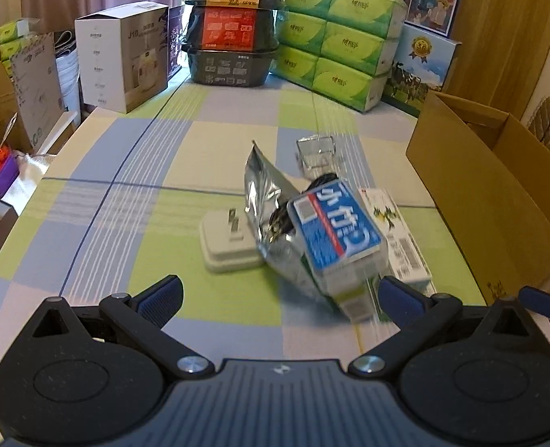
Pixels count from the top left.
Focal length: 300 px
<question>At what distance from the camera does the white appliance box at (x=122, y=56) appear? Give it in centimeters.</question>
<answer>39.4</answer>
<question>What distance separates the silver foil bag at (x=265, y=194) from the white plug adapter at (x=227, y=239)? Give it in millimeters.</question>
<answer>59</answer>
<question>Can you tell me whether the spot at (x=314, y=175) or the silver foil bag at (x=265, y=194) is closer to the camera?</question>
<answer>silver foil bag at (x=265, y=194)</answer>
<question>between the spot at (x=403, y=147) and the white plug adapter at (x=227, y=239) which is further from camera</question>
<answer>spot at (x=403, y=147)</answer>
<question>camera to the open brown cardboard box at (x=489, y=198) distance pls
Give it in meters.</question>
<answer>0.287</answer>
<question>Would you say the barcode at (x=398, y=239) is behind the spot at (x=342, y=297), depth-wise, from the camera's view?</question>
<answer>yes</answer>
